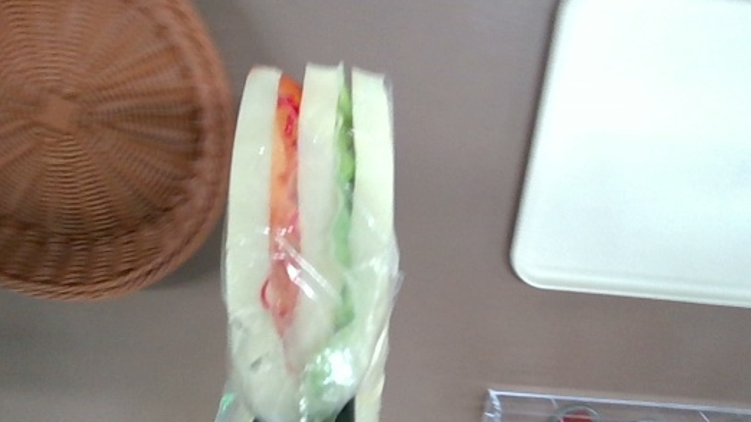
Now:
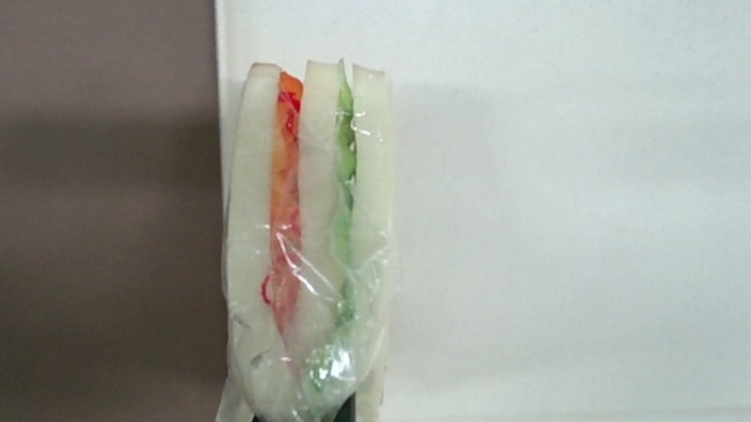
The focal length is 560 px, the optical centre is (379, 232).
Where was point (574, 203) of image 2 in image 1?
[726, 152]
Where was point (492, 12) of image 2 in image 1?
[700, 39]
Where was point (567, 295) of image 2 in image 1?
[712, 207]
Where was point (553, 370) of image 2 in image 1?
[695, 253]
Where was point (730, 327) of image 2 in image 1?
out of view
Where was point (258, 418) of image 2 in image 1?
on the gripper
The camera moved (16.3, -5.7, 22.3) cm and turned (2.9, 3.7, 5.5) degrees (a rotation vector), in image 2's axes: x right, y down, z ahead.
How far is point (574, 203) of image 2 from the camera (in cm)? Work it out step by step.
In image 1: (726, 152)
Lens distortion: small
With the camera's turn undone = (726, 152) rotated by (-2.9, -3.7, -5.5) degrees = (668, 153)
Shift in x = 668 - 574 = 94 px
Pixels from centre = 668 - 379 = 289 px
Depth = (focal length * move right - pixels from centre * move ahead) / shift = (560 * 16.3 - 289 * 22.3) / 94 = (9128 - 6444.7) / 94 = 2683.3 / 94 = 28.5 cm
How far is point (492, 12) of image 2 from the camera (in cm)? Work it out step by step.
In image 1: (700, 39)
Lens distortion: small
With the camera's turn undone = (700, 39) rotated by (-2.9, -3.7, -5.5) degrees = (631, 49)
Shift in x = 631 - 492 = 139 px
Pixels from centre = 631 - 379 = 252 px
Depth = (focal length * move right - pixels from centre * move ahead) / shift = (560 * 16.3 - 252 * 22.3) / 139 = (9128 - 5619.6) / 139 = 3508.4 / 139 = 25.2 cm
